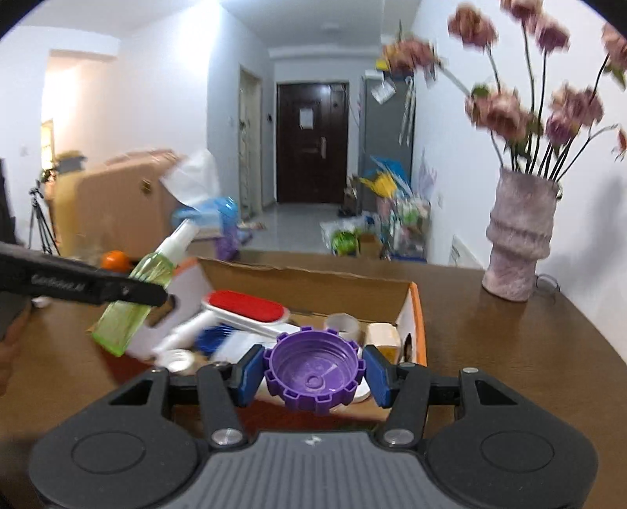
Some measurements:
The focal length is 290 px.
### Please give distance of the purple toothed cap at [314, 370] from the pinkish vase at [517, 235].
45.6 cm.

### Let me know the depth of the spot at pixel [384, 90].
238.1 cm.

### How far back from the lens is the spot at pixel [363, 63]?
355.0 cm.

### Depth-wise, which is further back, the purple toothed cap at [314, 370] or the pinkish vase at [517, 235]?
The pinkish vase.

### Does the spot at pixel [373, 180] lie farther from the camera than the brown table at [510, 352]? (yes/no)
Yes.

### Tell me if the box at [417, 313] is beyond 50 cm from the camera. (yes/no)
No.

